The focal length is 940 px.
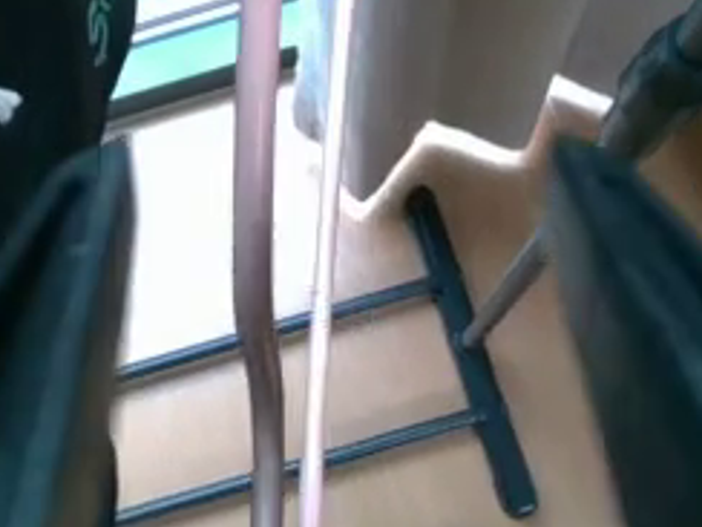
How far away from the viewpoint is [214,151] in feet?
4.01

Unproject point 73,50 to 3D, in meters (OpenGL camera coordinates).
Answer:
(-0.138, 0.106, -0.453)

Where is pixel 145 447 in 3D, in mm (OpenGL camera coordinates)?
(-253, -224, -1147)

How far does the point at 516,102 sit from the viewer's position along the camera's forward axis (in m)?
1.07

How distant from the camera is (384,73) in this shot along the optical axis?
880 millimetres

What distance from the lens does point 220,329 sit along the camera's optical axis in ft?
3.83

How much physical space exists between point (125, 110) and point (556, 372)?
2.081 feet

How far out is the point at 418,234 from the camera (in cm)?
119.5

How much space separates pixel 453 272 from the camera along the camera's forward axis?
1.17 meters

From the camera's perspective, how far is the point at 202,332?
3.844 ft

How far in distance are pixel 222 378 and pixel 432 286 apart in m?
0.28

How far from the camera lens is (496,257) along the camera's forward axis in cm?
120.7

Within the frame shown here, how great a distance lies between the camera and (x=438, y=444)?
1.15 metres

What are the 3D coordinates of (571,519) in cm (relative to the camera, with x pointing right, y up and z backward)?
(25.2, -29.6, -113.2)

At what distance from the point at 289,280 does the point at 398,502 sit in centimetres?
29.4
